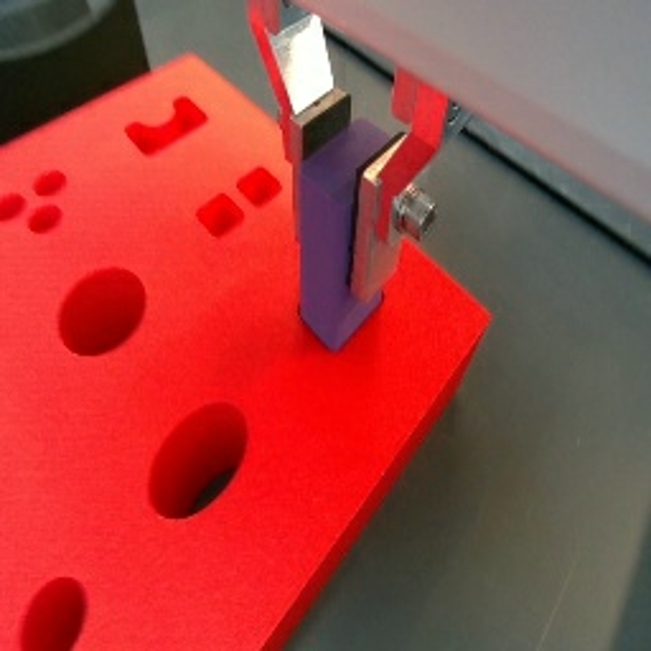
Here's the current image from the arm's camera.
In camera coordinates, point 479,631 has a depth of 6.4 inches.
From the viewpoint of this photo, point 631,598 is 6.7 inches away.
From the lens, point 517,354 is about 8.9 inches away.
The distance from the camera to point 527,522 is 7.2 inches.
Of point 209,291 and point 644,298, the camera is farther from point 644,298.
